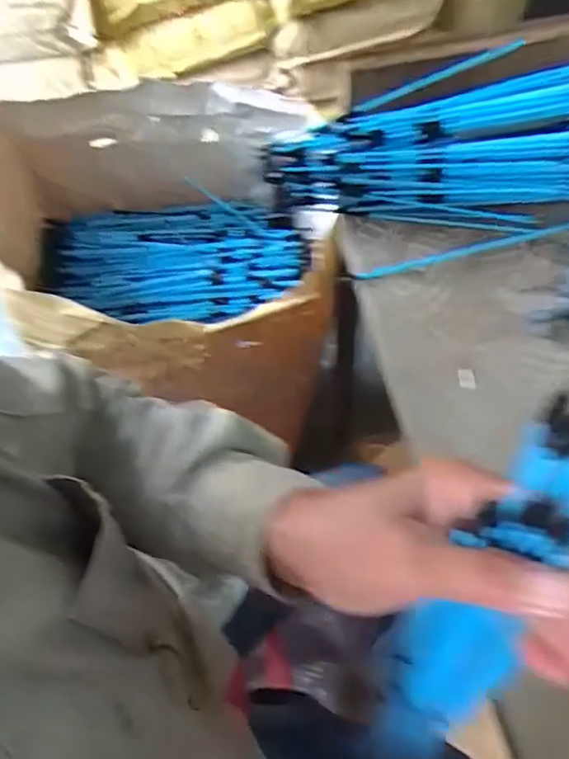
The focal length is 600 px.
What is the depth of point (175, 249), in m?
0.737
